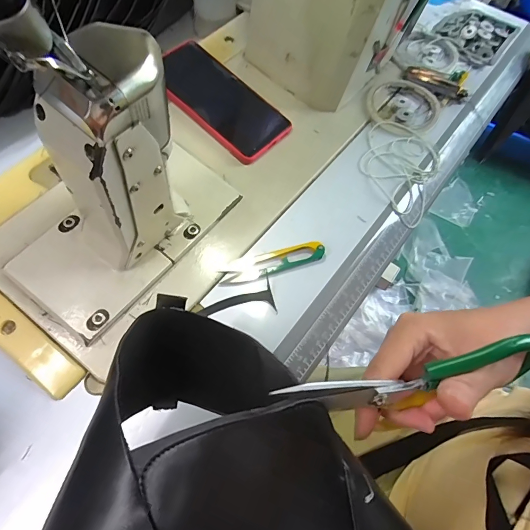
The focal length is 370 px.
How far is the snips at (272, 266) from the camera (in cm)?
35.2
